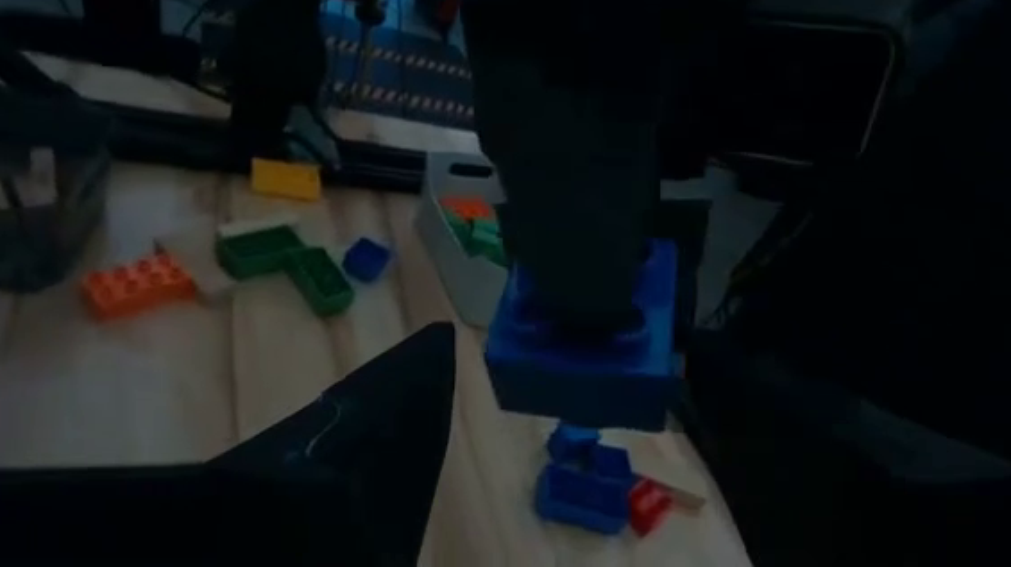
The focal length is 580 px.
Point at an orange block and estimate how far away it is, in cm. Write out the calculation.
Location: (129, 288)
Opposite edges: (131, 263), (143, 308)
Size in pixels = √((143 − 131)² + (308 − 263)²) = 47 px
Real size ≈ 3.6 cm
Depth = focal length × real size ÷ size in pixels = 580 × 3.6 ÷ 47 = 44.4 cm
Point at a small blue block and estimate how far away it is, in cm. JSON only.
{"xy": [367, 256], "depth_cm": 54.0}
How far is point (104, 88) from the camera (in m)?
0.62
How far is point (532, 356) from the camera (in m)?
0.12
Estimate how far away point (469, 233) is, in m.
0.62
